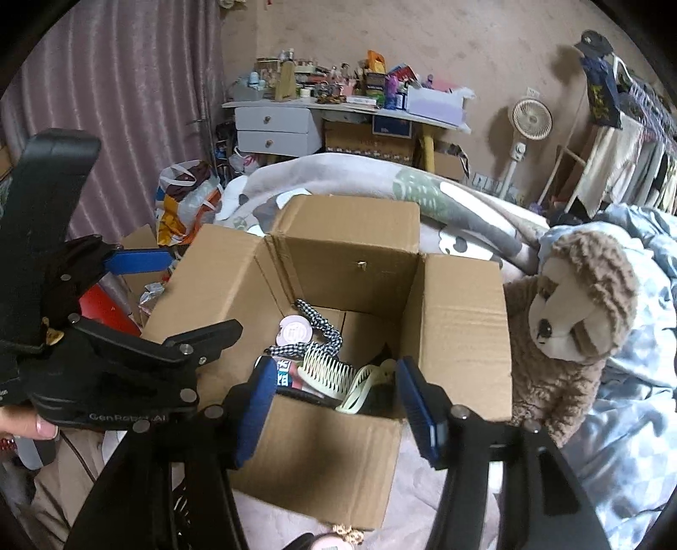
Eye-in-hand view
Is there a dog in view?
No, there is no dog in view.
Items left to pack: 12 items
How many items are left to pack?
There are 12 items left to pack.
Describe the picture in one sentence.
A black and blue gripper is in front of an open cardboard box of small items on a bed, with a plush toy beside it and a cluttered desk, a fan and a clothes rack behind.
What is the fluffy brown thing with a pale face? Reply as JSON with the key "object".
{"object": "plush toy"}
what depth is the point at column 286, row 240 at
[m]
0.313
Relative to the camera, is the point at column 389, row 246 farther off than the cardboard box at pixel column 461, row 334?
Yes.
